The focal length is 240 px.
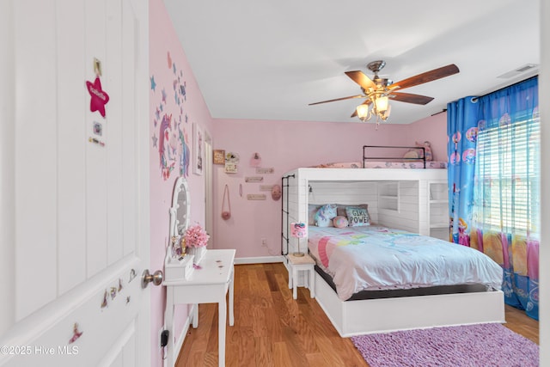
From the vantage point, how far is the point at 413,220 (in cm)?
350

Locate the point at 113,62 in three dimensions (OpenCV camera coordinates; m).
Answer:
(-0.46, -0.34, 0.69)

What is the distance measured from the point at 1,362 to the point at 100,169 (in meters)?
0.40

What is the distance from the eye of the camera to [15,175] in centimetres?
38

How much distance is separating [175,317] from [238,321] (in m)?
0.69

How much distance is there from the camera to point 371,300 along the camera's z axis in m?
2.11

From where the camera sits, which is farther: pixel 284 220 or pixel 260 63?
pixel 284 220

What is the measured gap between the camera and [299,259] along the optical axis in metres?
2.90

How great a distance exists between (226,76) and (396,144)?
3392 millimetres

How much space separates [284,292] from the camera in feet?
9.63

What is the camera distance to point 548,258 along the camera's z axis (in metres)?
0.46

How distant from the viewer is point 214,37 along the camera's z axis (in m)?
1.85

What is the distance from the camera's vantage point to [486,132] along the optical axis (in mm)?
2943

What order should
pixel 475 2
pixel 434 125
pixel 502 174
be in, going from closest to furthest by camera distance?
1. pixel 475 2
2. pixel 502 174
3. pixel 434 125

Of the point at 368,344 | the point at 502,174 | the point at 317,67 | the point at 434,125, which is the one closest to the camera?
the point at 368,344

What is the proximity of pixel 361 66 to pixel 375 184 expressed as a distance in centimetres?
252

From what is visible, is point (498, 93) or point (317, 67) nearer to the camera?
point (317, 67)

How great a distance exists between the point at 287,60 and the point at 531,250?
302 cm

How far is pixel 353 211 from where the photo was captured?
4016 millimetres

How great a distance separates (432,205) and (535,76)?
76.3 inches

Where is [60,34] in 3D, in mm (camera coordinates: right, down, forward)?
(-426, -295, 484)

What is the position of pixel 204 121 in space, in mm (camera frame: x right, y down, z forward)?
(-905, -790, 3115)

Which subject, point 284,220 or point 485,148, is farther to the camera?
point 284,220
